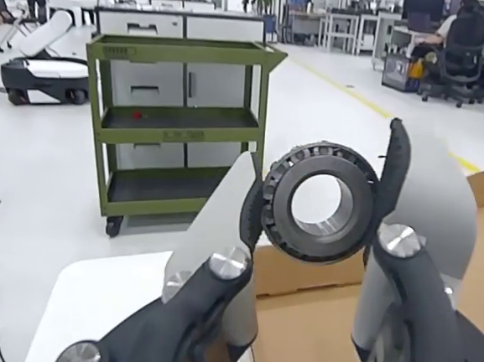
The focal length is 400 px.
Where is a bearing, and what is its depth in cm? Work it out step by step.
Position in the image: (319, 247)
Opposite edges: (311, 262), (327, 142)
Apparent size = sqrt((327 - 311)^2 + (262 - 142)^2) = 121 px
Physical size: about 3.6 cm
Distance = focal length * physical size / apparent size = 400 * 3.6 / 121 = 11.9 cm
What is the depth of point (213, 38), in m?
1.776
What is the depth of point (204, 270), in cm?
8.5
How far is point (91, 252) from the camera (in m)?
1.531
